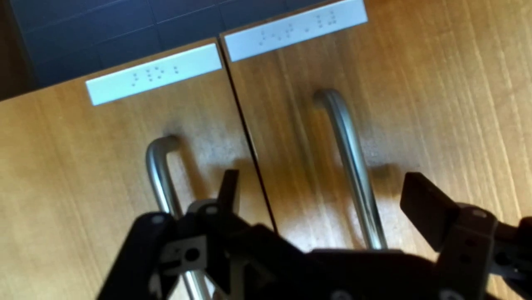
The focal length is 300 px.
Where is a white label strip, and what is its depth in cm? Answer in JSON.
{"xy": [196, 61], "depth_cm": 17.4}
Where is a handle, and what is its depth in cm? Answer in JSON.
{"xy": [327, 97], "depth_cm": 14.1}
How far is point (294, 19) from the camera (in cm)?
16.5
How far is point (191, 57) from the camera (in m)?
0.175
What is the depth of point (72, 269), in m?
0.180
